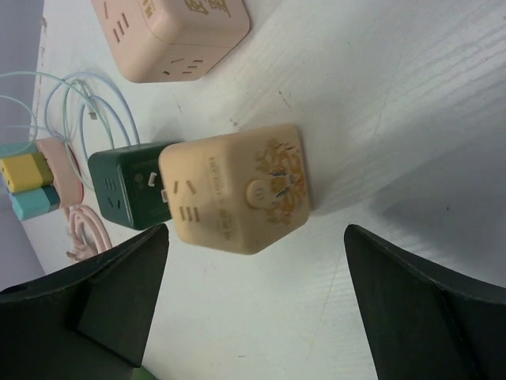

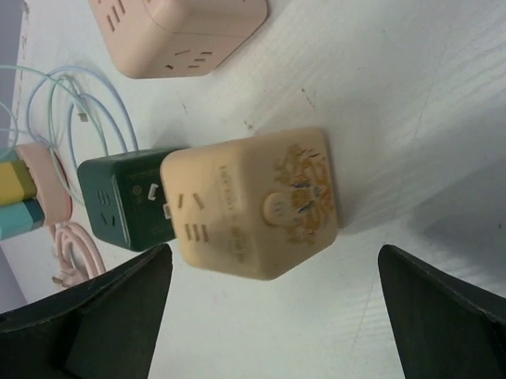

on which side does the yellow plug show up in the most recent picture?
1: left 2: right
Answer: 1
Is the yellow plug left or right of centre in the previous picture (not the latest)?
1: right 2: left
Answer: 2
